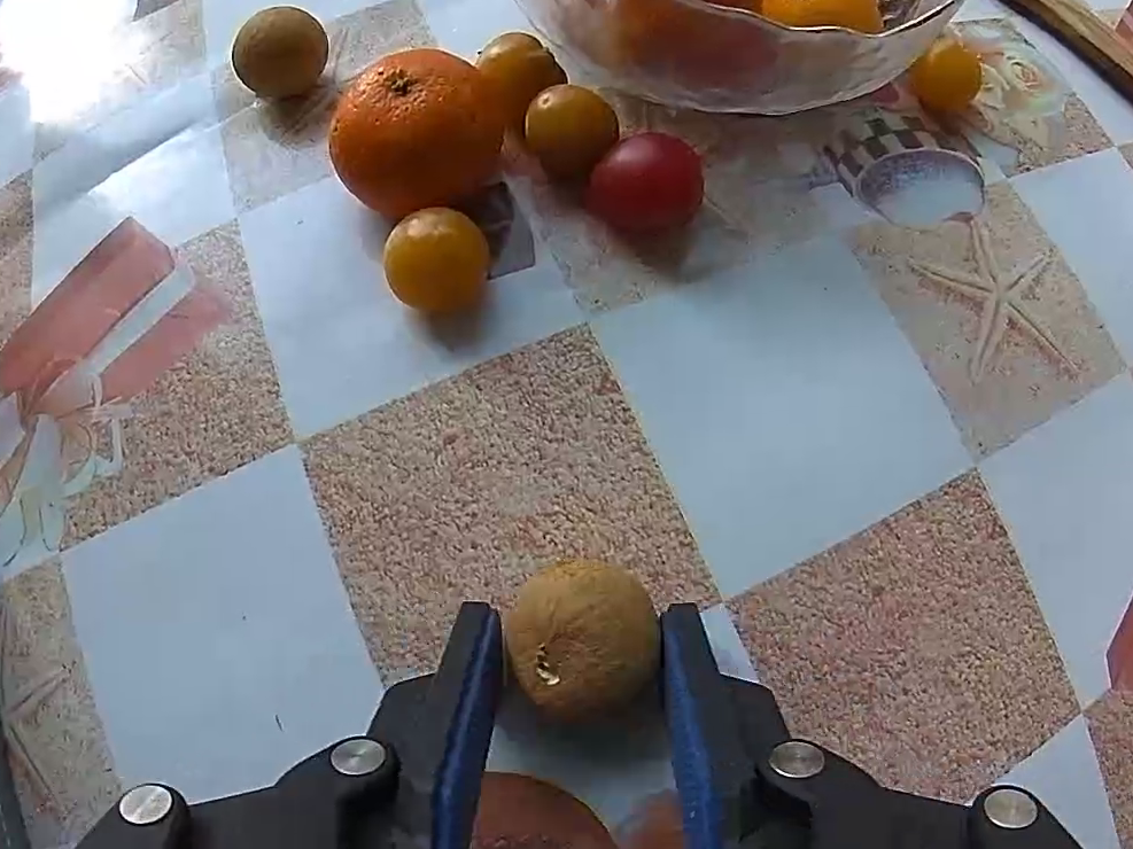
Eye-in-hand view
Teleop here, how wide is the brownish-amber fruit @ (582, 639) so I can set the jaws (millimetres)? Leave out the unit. 25
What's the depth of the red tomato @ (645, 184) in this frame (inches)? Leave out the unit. 5.5
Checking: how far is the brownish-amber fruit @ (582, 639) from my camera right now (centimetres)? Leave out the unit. 10.8
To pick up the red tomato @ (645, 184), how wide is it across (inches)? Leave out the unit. 1.0
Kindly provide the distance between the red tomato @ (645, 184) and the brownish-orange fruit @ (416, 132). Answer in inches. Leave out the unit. 1.9
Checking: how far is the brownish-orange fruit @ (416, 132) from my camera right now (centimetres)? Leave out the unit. 13.0
